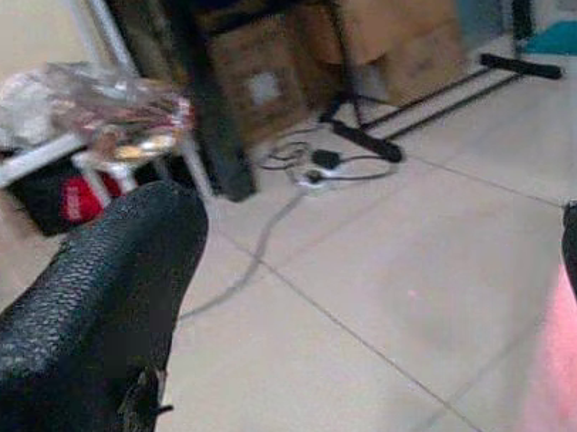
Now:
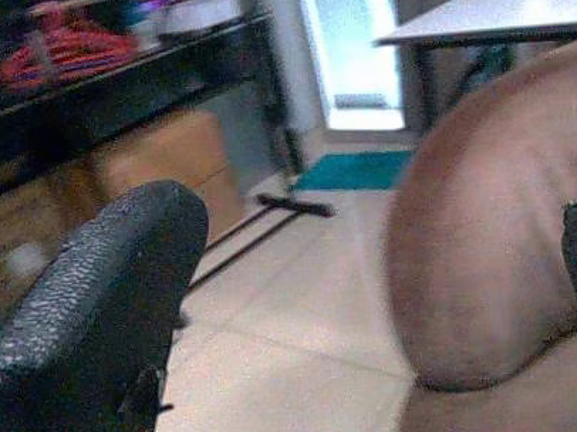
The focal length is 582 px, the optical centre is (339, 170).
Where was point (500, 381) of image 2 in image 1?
out of view
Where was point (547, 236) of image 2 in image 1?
out of view
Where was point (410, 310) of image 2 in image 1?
out of view
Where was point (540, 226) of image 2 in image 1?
out of view
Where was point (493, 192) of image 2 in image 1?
out of view
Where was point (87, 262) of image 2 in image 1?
on the gripper
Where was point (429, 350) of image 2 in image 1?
out of view
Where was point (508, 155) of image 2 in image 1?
out of view
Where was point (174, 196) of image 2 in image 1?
on the gripper
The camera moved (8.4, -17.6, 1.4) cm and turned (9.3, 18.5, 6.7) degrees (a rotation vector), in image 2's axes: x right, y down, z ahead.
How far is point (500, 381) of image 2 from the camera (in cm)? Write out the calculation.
Match in image 1: out of view, so can't triangulate
Depth by eye ~ 71.6 cm
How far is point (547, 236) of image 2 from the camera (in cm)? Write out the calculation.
Match in image 1: out of view, so can't triangulate
Depth by eye ~ 73.5 cm
